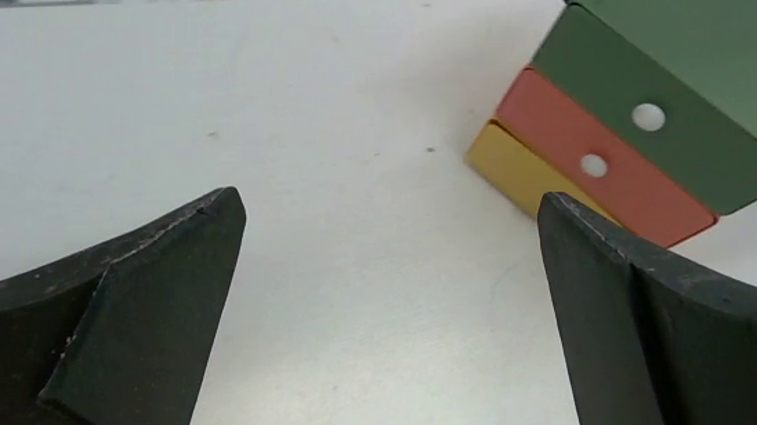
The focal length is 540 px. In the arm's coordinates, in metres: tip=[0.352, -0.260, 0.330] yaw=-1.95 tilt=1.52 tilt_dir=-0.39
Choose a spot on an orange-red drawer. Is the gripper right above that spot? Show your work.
Orange-red drawer: at (536, 112)
Spot straight below the gripper: (275, 405)
Offset right in the image ~ 0.171 m
Offset up in the image ~ 0.214 m
Image right, in the arm's axes = (cos(yaw), sin(yaw)) = (cos(-1.95), sin(-1.95)) = (-0.370, -0.929)
Image up, in the arm's axes = (-sin(yaw), cos(yaw)) = (0.929, -0.370)
Move = offset right * image right + offset up * image up = 0.171 * (-0.370, -0.929) + 0.214 * (0.929, -0.370) = (0.136, -0.238) m
Goal = tip + move = (0.352, -0.260) + (0.136, -0.238) = (0.488, -0.498) m
Length of the move = sqrt(0.136**2 + (-0.238)**2) = 0.274 m
Lined up (within 0.02 m)? 0.274 >= 0.02, so no
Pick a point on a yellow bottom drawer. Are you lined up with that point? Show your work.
Yellow bottom drawer: at (499, 157)
Spot straight below the gripper: (275, 405)
Offset right in the image ~ 0.172 m
Offset up in the image ~ 0.219 m
Image right, in the arm's axes = (cos(yaw), sin(yaw)) = (cos(-1.95), sin(-1.95)) = (-0.370, -0.929)
Image up, in the arm's axes = (-sin(yaw), cos(yaw)) = (0.929, -0.370)
Move = offset right * image right + offset up * image up = 0.172 * (-0.370, -0.929) + 0.219 * (0.929, -0.370) = (0.140, -0.241) m
Goal = tip + move = (0.352, -0.260) + (0.140, -0.241) = (0.492, -0.501) m
Length of the move = sqrt(0.140**2 + (-0.241)**2) = 0.279 m
Lined up (within 0.02 m)? 0.279 >= 0.02, so no
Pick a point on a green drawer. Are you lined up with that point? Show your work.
Green drawer: at (702, 149)
Spot straight below the gripper: (275, 405)
Offset right in the image ~ 0.251 m
Offset up in the image ~ 0.144 m
Image right, in the arm's axes = (cos(yaw), sin(yaw)) = (cos(-1.95), sin(-1.95)) = (-0.370, -0.929)
Image up, in the arm's axes = (-sin(yaw), cos(yaw)) = (0.929, -0.370)
Move = offset right * image right + offset up * image up = 0.251 * (-0.370, -0.929) + 0.144 * (0.929, -0.370) = (0.041, -0.286) m
Goal = tip + move = (0.352, -0.260) + (0.041, -0.286) = (0.393, -0.546) m
Length of the move = sqrt(0.041**2 + (-0.286)**2) = 0.289 m
Lined up (within 0.02 m)? 0.289 >= 0.02, so no
